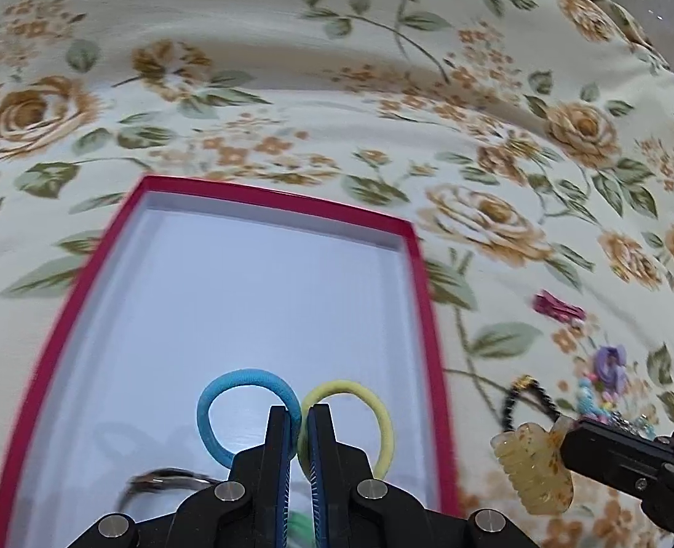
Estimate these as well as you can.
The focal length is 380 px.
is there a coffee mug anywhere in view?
No, there's no coffee mug in view.
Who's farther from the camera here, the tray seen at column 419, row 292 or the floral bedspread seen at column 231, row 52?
The floral bedspread.
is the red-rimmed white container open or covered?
Open at the top
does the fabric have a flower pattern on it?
Yes, it's floral.
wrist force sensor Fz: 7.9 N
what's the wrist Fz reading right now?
Wrist Fz reads 7.9 N.
